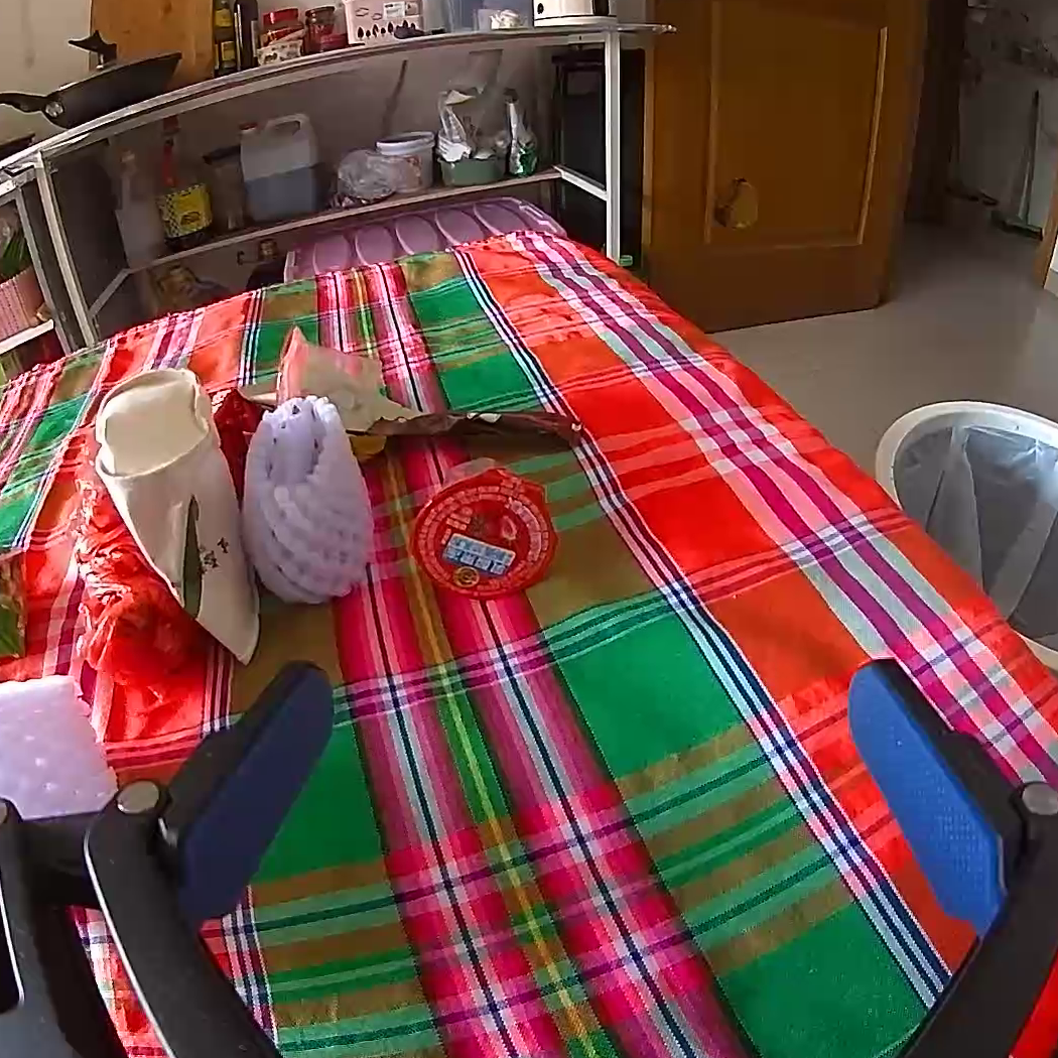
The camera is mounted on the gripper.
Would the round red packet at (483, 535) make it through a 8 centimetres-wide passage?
yep

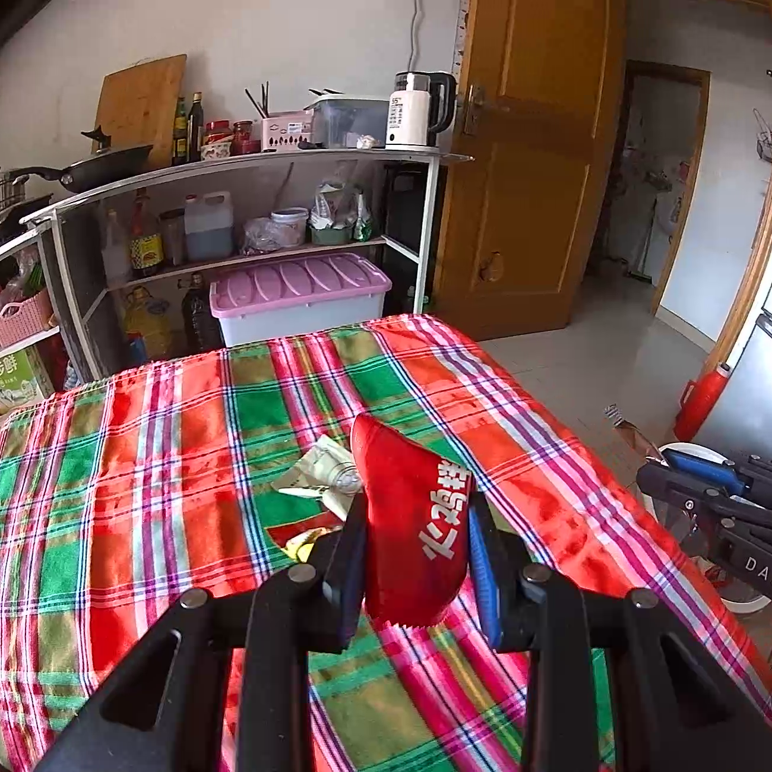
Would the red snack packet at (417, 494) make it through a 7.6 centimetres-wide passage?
yep

